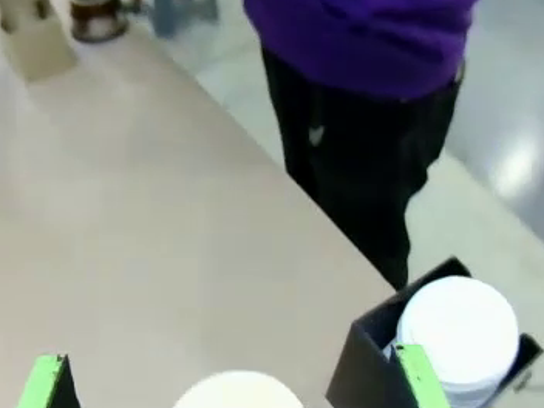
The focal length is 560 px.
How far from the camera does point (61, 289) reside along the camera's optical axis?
22.21 inches

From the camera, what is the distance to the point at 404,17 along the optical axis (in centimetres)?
58.4

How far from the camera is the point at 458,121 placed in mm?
2153

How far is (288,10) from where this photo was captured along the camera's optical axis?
63.2 cm

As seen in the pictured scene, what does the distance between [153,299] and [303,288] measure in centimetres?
15.6

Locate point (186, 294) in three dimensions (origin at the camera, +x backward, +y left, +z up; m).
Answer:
(-0.570, 0.087, -0.093)

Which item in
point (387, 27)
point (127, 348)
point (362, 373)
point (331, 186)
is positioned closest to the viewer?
point (362, 373)

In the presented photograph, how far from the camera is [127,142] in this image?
0.714 metres

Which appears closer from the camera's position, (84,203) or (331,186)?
(84,203)

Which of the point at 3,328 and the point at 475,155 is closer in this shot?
the point at 3,328

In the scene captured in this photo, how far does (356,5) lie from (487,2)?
2708 millimetres

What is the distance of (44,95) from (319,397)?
58.4 centimetres

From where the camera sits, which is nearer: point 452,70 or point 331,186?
point 452,70

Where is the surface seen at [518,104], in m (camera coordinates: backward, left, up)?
(-2.269, -1.077, 0.431)

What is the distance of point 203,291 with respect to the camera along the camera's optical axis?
574 mm

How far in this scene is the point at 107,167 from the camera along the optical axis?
26.97 inches

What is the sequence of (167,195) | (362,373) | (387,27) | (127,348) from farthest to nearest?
(167,195), (387,27), (127,348), (362,373)

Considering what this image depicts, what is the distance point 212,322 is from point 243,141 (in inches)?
10.39

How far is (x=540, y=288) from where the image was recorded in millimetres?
1687

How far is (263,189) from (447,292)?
0.307 metres

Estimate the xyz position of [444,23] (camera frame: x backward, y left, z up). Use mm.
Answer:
(-604, -200, 204)

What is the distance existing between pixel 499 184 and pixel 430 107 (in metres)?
1.402

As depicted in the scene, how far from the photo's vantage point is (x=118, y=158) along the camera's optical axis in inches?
27.32
